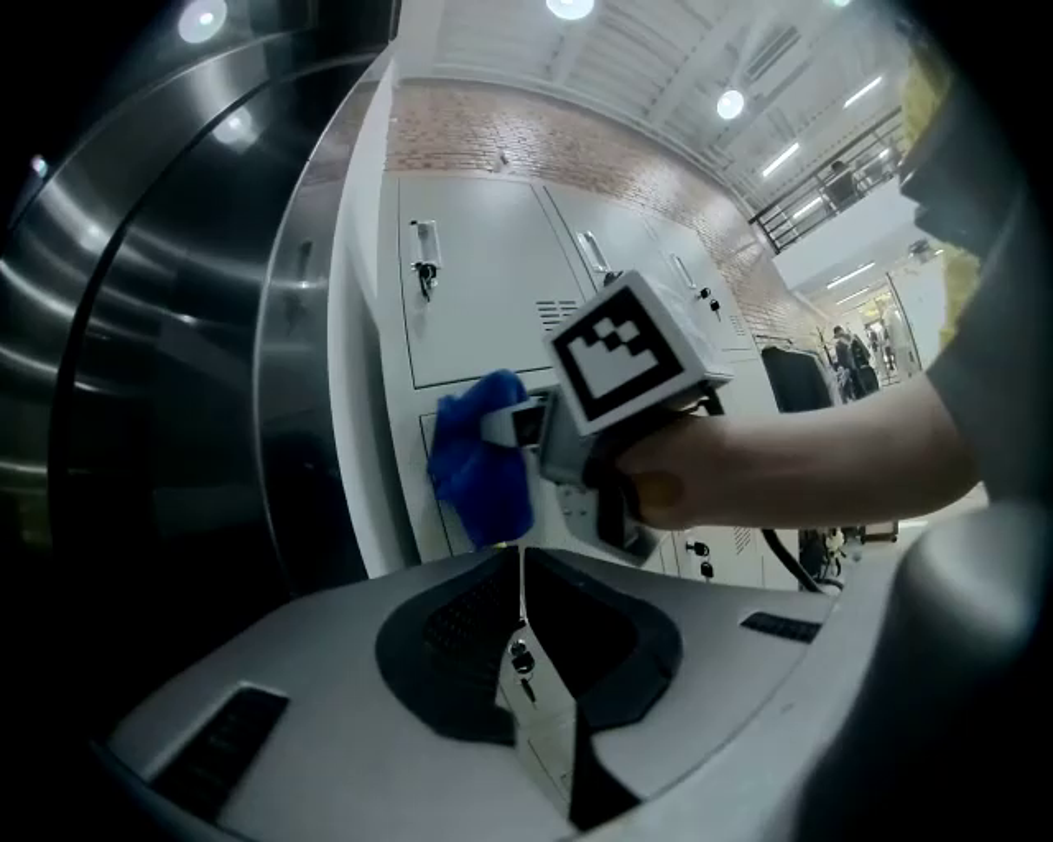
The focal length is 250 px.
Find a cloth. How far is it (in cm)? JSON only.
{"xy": [481, 477], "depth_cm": 22.1}
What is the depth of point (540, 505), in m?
0.268
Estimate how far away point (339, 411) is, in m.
0.222
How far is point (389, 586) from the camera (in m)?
0.065
